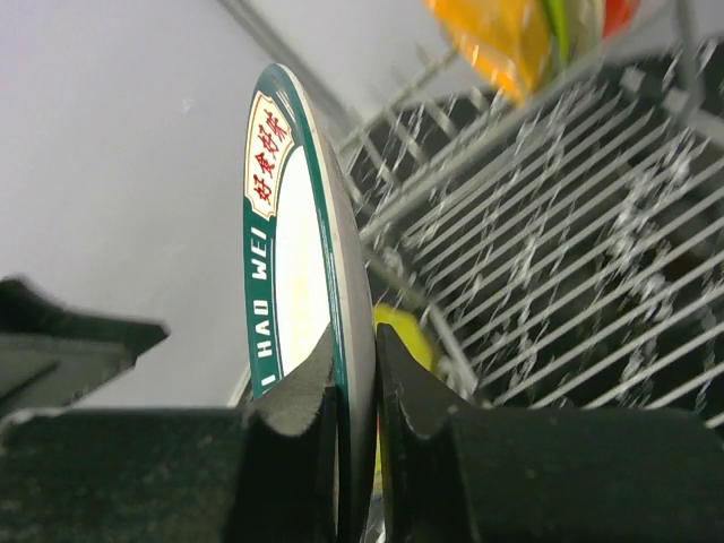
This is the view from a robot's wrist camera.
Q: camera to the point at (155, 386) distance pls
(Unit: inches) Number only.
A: 27.9
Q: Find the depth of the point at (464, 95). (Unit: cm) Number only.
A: 72.7
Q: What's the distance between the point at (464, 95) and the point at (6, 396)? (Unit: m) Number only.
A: 0.707
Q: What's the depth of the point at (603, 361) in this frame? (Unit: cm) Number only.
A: 40.7
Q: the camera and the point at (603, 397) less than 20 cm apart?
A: no
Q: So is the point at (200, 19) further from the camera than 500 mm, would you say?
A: yes
